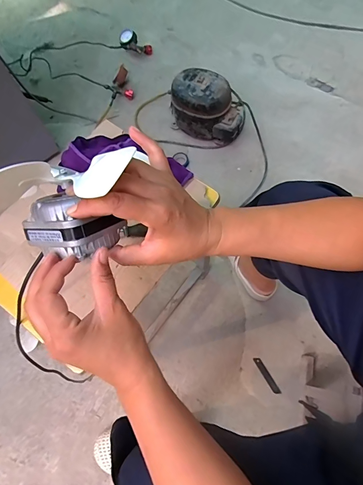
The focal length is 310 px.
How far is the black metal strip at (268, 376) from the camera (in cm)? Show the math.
Edge pixels: (255, 357), (278, 394)
Physical size ≈ 11.1 cm
Size in pixels = √((278 - 255)² + (394 - 357)²) = 44 px
Depth = focal length × physical size / size in pixels = 310 × 11.1 / 44 = 78.2 cm
